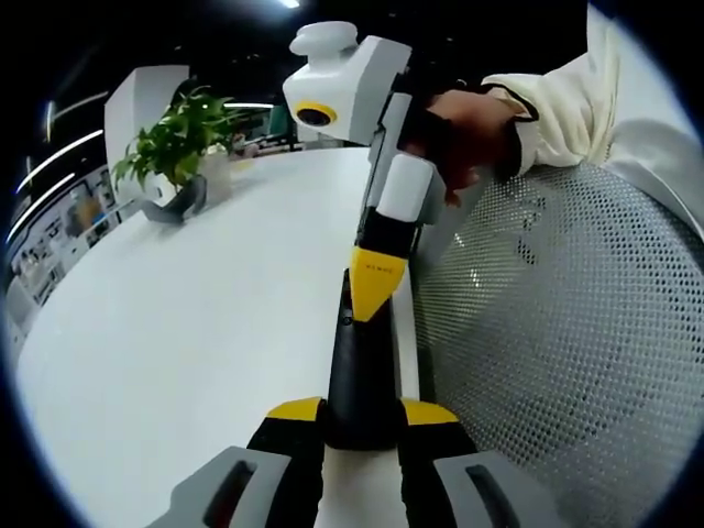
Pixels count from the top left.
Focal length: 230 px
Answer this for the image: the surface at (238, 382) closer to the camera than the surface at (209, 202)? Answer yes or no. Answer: yes
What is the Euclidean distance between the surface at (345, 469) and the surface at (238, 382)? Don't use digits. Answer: nine centimetres
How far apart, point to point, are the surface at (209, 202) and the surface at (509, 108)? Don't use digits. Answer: fifty-nine centimetres
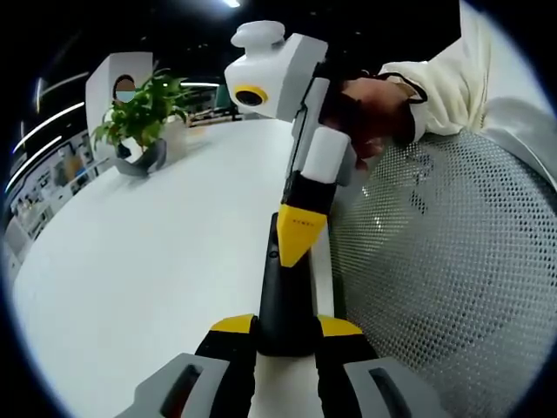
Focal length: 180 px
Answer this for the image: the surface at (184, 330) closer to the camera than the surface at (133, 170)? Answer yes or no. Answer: yes
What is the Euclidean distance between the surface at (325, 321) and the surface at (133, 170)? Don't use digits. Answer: fifty centimetres
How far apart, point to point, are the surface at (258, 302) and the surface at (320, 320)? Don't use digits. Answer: six centimetres
